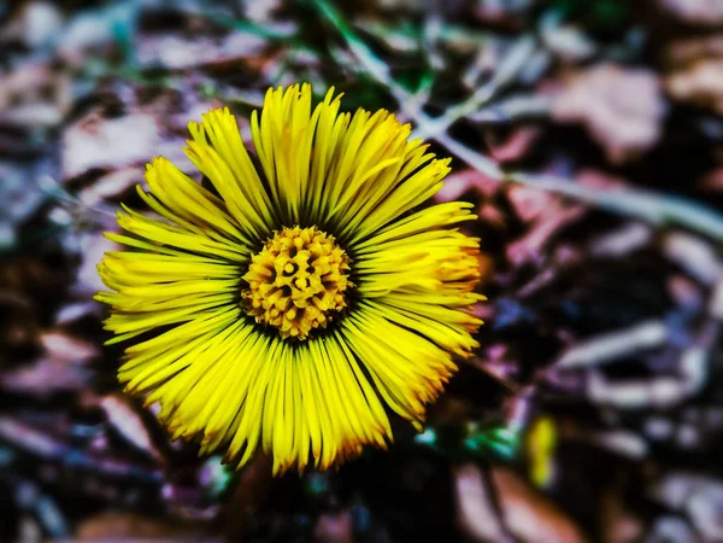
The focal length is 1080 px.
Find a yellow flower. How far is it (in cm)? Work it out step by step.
Location: (292, 284)
Edges: (162, 414), (429, 153)
Span in pixels = sqrt((429 - 162)**2 + (414 - 153)**2) = 373 px
Actual span ~ 2.6 cm
Distance = focal length * actual span / span in pixels = 1080 * 2.6 / 373 = 7.5 cm
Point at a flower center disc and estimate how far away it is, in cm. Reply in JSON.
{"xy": [297, 281], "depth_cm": 7.9}
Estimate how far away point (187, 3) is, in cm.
11.5
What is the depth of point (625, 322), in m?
0.108
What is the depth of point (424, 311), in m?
0.074
